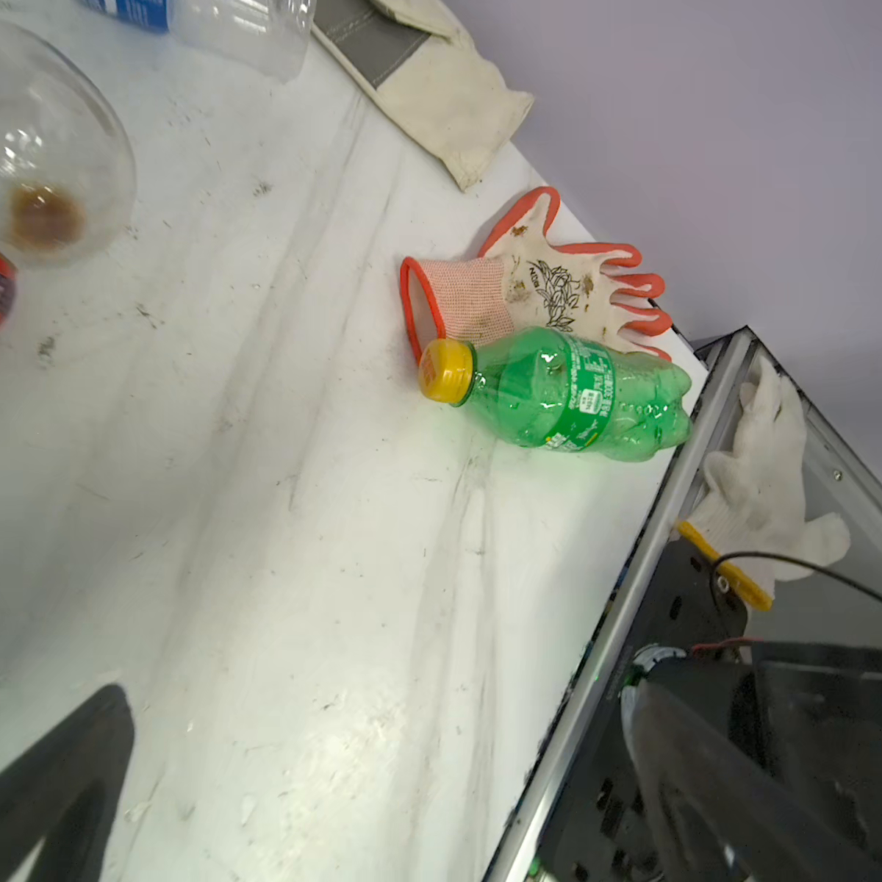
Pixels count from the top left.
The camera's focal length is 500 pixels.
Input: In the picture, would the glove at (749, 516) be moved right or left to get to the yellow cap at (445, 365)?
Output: left
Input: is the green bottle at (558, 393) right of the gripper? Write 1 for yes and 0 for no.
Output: 1
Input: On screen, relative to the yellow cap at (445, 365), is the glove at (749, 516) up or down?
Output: down
